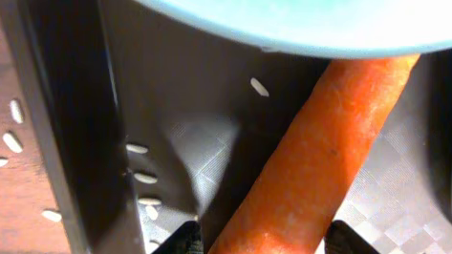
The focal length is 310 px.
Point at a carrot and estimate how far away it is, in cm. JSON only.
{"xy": [265, 245], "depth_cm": 8.3}
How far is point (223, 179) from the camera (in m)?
0.101
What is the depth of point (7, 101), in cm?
8.1
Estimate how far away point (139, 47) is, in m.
0.080
